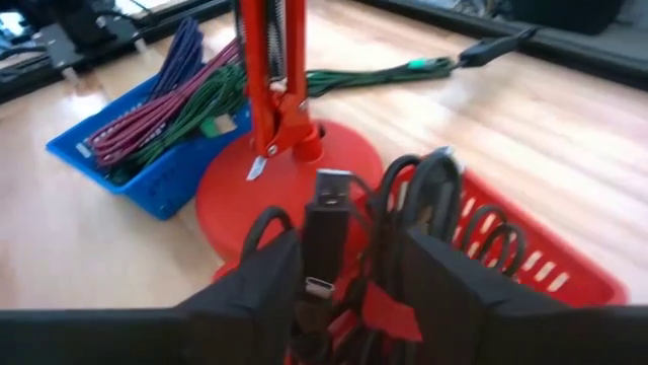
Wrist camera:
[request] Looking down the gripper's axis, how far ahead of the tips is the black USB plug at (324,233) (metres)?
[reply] Approx. 0.014 metres.
